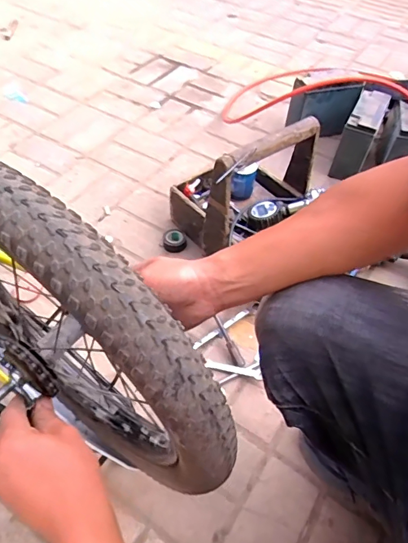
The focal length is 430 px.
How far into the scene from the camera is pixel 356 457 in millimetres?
423

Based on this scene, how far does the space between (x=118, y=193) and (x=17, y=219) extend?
0.866m

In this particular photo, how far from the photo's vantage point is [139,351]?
25.5cm

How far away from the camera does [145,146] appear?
119.1cm

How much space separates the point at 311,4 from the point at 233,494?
1.826 meters

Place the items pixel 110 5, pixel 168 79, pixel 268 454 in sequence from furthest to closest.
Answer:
pixel 110 5 > pixel 168 79 > pixel 268 454

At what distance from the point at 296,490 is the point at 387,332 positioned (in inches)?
15.73

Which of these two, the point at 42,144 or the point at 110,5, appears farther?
the point at 110,5

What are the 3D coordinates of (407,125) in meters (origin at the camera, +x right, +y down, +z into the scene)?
(0.478, -0.344, 1.020)

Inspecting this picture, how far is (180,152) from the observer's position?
1180 mm

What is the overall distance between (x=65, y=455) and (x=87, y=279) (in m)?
0.165

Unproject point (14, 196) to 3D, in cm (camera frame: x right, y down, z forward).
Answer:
(-11.5, -4.6, 25.7)

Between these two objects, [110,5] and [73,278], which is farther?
[110,5]

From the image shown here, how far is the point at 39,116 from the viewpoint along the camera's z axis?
1.279 metres

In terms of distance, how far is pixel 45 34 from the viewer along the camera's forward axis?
5.204 feet

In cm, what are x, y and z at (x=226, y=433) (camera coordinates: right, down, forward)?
(1.6, 11.5, 30.7)

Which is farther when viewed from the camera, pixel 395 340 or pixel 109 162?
pixel 109 162

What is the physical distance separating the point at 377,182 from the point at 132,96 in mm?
1122

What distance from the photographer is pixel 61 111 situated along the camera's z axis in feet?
4.225

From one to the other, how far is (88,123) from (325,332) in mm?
1109

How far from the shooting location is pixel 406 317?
41.9cm

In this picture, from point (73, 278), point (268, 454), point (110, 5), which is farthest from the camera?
point (110, 5)

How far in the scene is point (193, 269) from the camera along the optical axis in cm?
42.0
